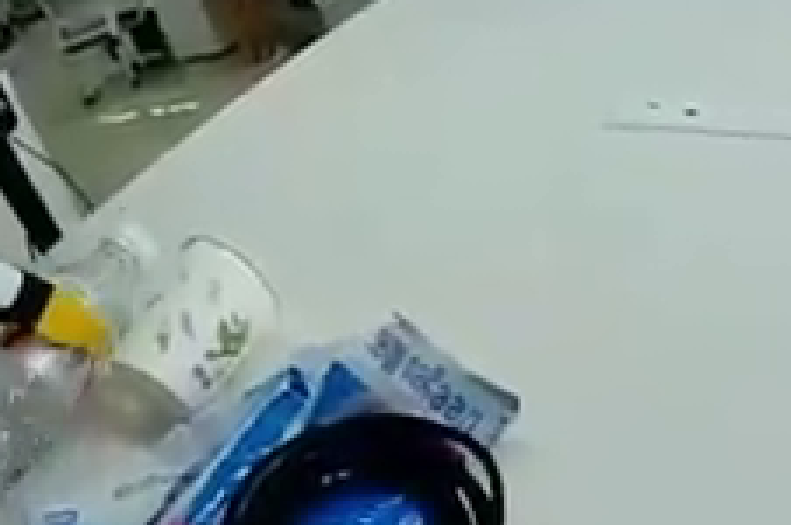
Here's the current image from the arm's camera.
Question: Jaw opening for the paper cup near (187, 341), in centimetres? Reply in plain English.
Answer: To grasp the paper cup near (187, 341), the gripper must open about 5.4 cm.

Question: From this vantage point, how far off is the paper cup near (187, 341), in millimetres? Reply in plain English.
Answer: The depth of the paper cup near (187, 341) is 360 mm.

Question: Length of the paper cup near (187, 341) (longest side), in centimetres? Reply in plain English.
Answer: Based on the photo, the length of the paper cup near (187, 341) is estimated at 8.2 cm.

